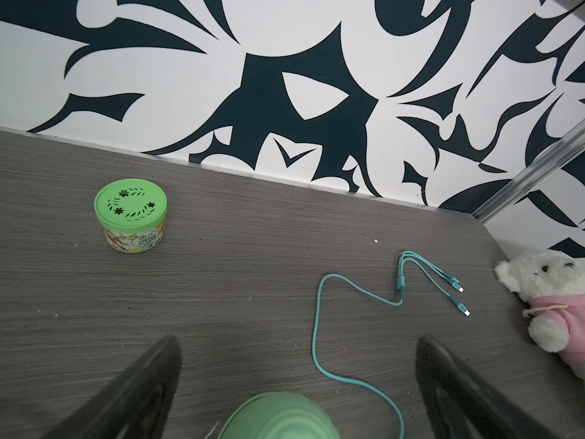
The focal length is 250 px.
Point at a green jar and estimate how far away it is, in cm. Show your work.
Pixel: (130, 212)
Endpoints: (130, 179), (130, 252)
Span in pixels = 252 - 179 = 73 px
True span ≈ 8.0 cm
Depth = focal length × true span / span in pixels = 250 × 8.0 / 73 = 27.4 cm
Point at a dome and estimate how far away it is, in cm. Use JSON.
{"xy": [277, 419], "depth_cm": 14.8}
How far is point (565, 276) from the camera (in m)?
0.45
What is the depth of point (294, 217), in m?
0.43
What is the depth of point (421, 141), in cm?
51.0
